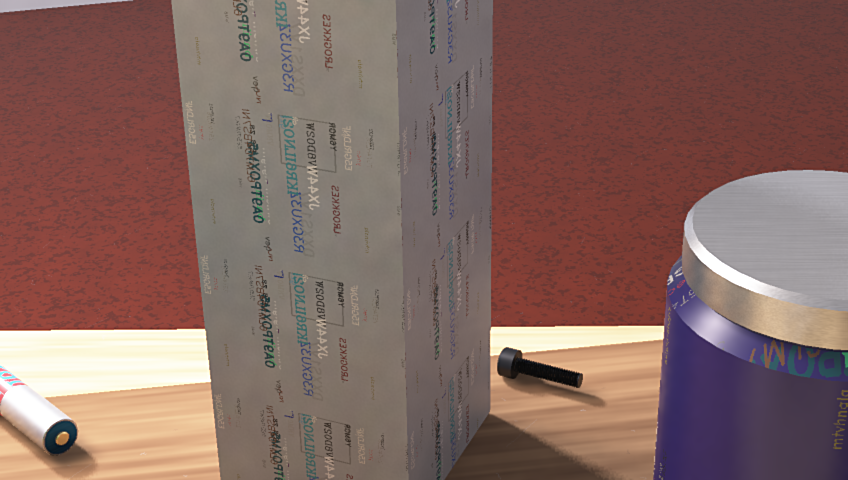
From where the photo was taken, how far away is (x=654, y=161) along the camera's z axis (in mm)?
2777

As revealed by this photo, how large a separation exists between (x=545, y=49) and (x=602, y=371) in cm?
283.5

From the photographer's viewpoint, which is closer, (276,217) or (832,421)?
(832,421)

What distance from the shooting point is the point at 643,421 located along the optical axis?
52.0 centimetres

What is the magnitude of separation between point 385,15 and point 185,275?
2.062 meters

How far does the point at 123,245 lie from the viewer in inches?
98.65

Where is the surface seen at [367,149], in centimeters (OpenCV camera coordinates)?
(-1.6, -2.6, 40.7)

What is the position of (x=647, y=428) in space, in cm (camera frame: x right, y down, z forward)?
(8.1, 6.8, 51.6)

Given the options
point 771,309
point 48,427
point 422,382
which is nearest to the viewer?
point 771,309

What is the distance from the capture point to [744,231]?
1.249 feet

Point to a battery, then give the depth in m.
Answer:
[35, 415], 0.506 m

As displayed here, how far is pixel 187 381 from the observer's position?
1.801 feet

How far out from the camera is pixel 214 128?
0.426m

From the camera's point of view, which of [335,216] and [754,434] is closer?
[754,434]

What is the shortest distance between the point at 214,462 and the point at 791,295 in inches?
9.12

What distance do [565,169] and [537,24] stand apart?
83.2 centimetres

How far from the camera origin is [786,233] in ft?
1.244

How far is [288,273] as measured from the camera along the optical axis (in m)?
0.439
